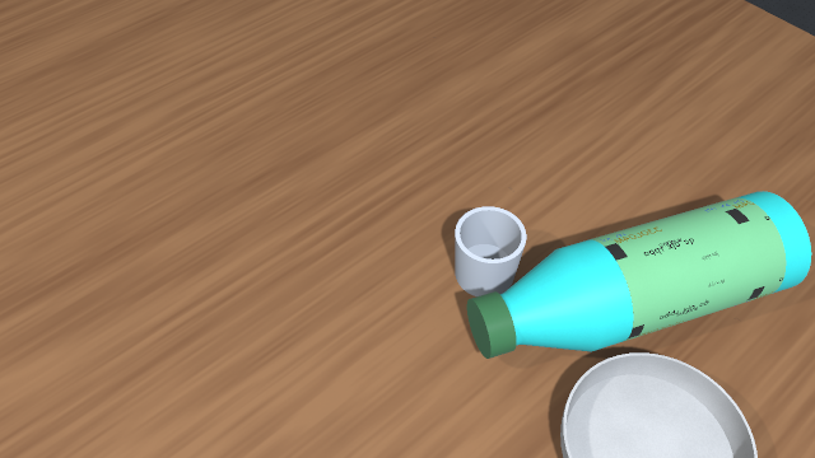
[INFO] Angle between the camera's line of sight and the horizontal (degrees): 53
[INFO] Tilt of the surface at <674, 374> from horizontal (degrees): 81
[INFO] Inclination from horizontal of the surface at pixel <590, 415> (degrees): 0
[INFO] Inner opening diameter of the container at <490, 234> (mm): 32
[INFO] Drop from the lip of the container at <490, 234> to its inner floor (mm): 28
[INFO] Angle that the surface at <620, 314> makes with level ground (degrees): 56
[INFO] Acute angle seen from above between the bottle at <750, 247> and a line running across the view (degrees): 19
